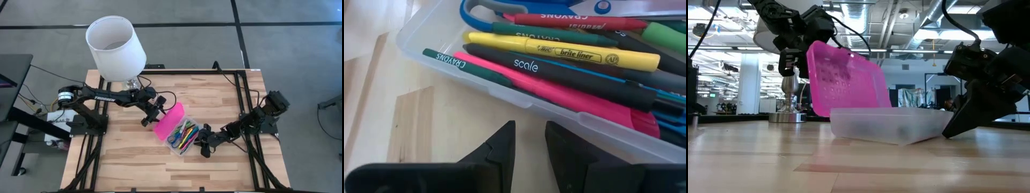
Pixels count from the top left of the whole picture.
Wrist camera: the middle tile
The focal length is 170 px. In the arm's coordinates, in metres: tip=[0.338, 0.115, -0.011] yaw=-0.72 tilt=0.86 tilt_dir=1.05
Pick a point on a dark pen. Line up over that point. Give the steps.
Dark pen: at (558, 75)
Spot straight below the gripper: (533, 130)
Gap right in the image ≈ 0.019 m
Gap up in the image ≈ 0.021 m
Image right, in the arm's axes = (cos(yaw), sin(yaw)) = (cos(-0.72), sin(-0.72)) = (0.752, -0.659)
Image up, in the arm's axes = (-sin(yaw), cos(yaw)) = (0.659, 0.752)
Move = gap right × image right + gap up × image up = 0.019 × (0.752, -0.659) + 0.021 × (0.659, 0.752) = (0.028, 0.003) m
New position = tip + move = (0.338, 0.115) + (0.028, 0.003) = (0.366, 0.118) m
Distance to move = √(0.028² + 0.003²) = 0.028 m
Lined up already (within 0.02 m)? 0.028 ≥ 0.02, so no
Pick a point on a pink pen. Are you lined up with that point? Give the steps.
Pink pen: at (558, 93)
Spot straight below the gripper: (533, 130)
Gap right in the image ≈ 0.017 m
Gap up in the image ≈ 0.012 m
Image right, in the arm's axes = (cos(yaw), sin(yaw)) = (cos(-0.72), sin(-0.72)) = (0.752, -0.659)
Image up, in the arm's axes = (-sin(yaw), cos(yaw)) = (0.659, 0.752)
Move = gap right × image right + gap up × image up = 0.017 × (0.752, -0.659) + 0.012 × (0.659, 0.752) = (0.021, -0.002) m
New position = tip + move = (0.338, 0.115) + (0.021, -0.002) = (0.359, 0.113) m
Distance to move = √(0.021² + (-0.002)²) = 0.021 m
Lined up (within 0.02 m)? 0.021 ≥ 0.02, so no
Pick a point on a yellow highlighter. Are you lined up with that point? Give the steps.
Yellow highlighter: at (561, 52)
Spot straight below the gripper: (533, 130)
Gap right in the image ≈ 0.021 m
Gap up in the image ≈ 0.035 m
Image right, in the arm's axes = (cos(yaw), sin(yaw)) = (cos(-0.72), sin(-0.72)) = (0.752, -0.659)
Image up, in the arm's axes = (-sin(yaw), cos(yaw)) = (0.659, 0.752)
Move = gap right × image right + gap up × image up = 0.021 × (0.752, -0.659) + 0.035 × (0.659, 0.752) = (0.039, 0.012) m
New position = tip + move = (0.338, 0.115) + (0.039, 0.012) = (0.377, 0.127) m
Distance to move = √(0.039² + 0.012²) = 0.041 m
Lined up (within 0.02 m)? 0.041 ≥ 0.02, so no
